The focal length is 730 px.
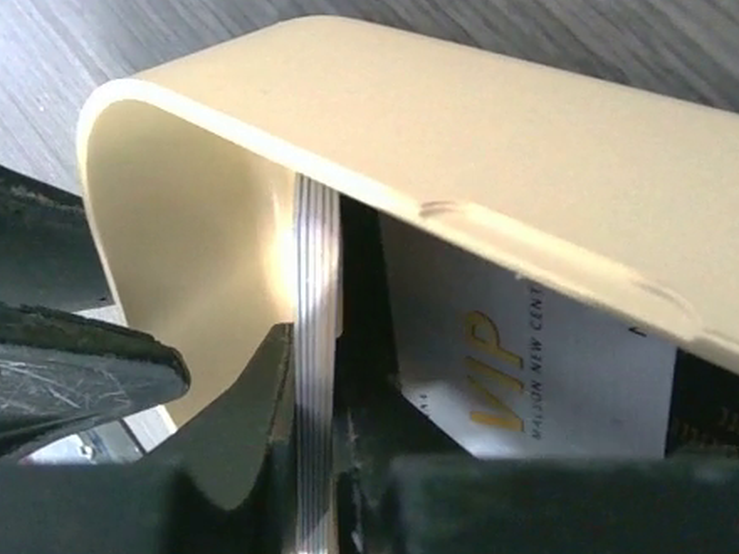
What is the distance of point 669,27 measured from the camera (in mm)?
87

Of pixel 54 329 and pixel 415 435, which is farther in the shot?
pixel 54 329

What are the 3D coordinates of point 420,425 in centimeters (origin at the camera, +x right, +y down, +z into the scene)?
(0.6, 1.9, 9.2)

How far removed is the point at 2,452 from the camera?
0.454 feet

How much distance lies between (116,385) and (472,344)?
0.066m

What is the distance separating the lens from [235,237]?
5.99 inches

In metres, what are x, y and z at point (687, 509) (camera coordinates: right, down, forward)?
(0.014, 0.010, 0.034)

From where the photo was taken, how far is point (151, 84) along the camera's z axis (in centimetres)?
9.6

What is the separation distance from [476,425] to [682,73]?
7.4 cm

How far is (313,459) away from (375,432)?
19 millimetres

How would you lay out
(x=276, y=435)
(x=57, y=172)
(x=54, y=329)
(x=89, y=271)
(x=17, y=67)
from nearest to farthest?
(x=276, y=435) → (x=54, y=329) → (x=89, y=271) → (x=17, y=67) → (x=57, y=172)

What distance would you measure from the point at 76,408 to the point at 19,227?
37 mm

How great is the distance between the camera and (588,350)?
110 mm

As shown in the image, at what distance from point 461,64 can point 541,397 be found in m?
0.056

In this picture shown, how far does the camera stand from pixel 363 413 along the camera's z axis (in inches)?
3.75

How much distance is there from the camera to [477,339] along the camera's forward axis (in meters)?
0.127

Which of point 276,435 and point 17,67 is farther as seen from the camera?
point 17,67

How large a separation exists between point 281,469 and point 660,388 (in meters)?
0.056

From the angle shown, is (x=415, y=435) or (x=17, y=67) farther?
(x=17, y=67)

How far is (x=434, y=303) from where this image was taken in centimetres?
13.0

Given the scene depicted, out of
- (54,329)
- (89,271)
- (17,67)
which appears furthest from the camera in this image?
(17,67)

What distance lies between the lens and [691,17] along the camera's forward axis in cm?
8.5

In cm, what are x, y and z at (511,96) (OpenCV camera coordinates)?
(1.8, -2.2, 9.1)
